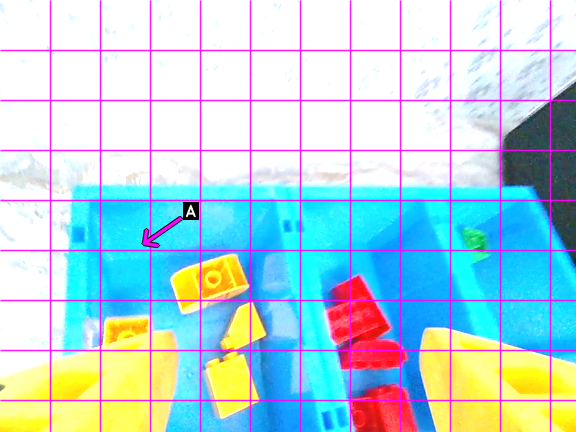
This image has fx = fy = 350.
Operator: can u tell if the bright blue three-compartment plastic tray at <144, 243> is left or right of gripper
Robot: Hmm, left.
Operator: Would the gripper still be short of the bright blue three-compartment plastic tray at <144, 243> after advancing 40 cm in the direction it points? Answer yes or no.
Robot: No
